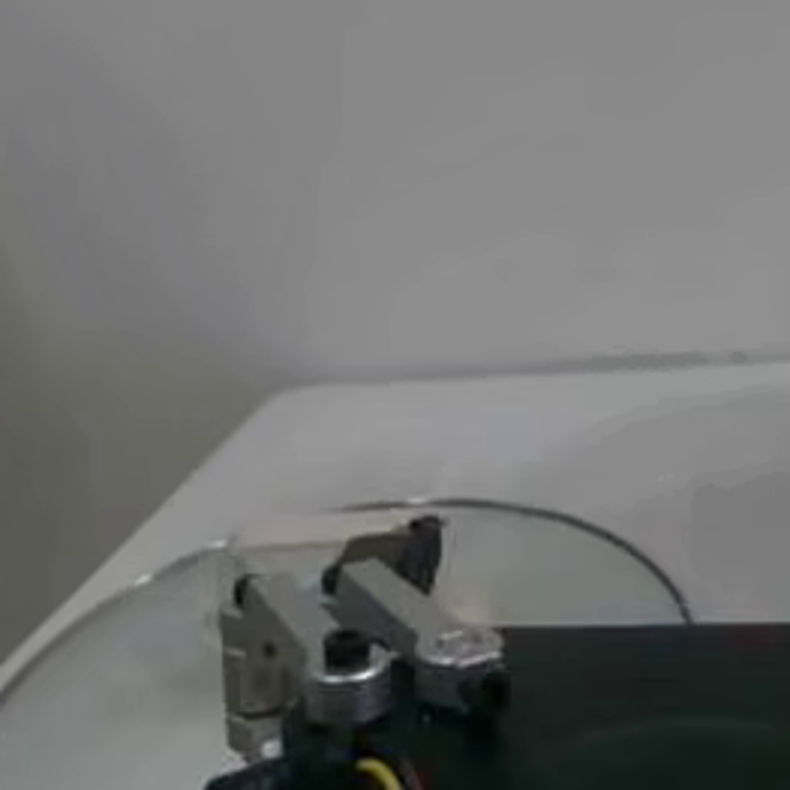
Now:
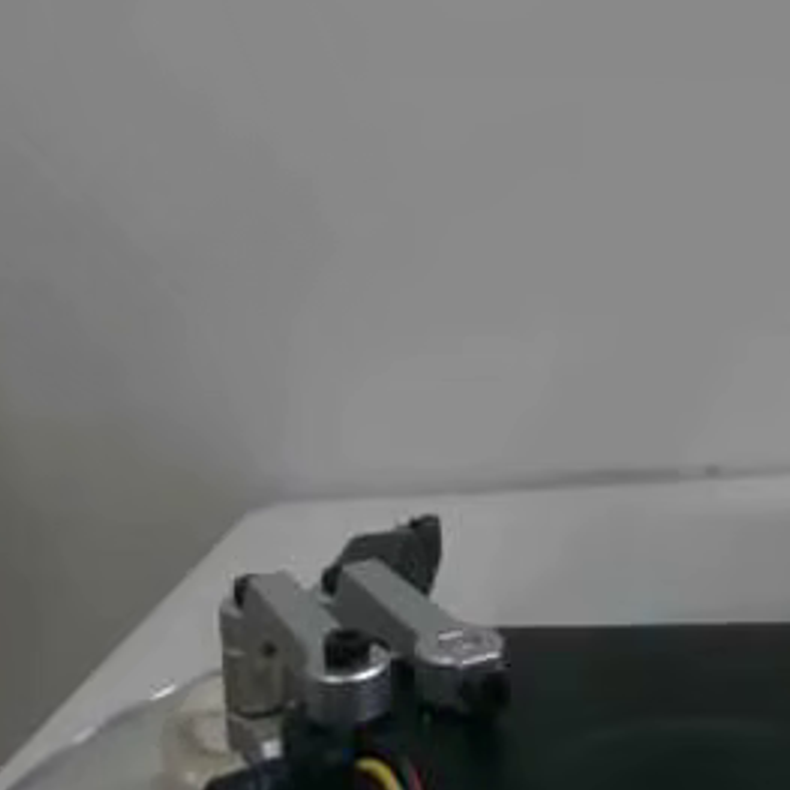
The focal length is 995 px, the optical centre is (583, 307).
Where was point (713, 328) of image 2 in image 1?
[737, 215]
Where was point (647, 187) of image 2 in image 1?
[674, 69]
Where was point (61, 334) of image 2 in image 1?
[80, 217]
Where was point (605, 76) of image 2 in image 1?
out of view
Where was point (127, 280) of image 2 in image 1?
[146, 162]
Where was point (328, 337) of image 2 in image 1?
[350, 221]
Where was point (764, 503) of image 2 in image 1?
[786, 386]
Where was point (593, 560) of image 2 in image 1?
[619, 436]
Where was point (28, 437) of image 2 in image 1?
[48, 321]
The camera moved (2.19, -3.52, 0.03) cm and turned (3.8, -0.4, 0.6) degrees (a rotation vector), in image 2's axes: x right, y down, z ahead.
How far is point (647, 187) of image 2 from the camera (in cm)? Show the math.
In image 1: (674, 69)
Lens distortion: small
With the camera's turn undone = (674, 69) rotated by (-3.8, 0.4, -0.6) degrees = (678, 137)
Disparity in y = 137 - 187 = -50 px
Pixels from centre = 137 - 307 = -170 px
Depth = (focal length * move down - pixels from centre * move ahead) / disparity = (995 * (-3.52) - (-170) * 0.03) / (-50) = (-3502.4 - (-5.1)) / (-50) = -3497.3 / (-50) = 69.9 cm
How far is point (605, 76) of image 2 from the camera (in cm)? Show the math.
In image 1: out of view, so can't triangulate
Depth ≈ 67.9 cm
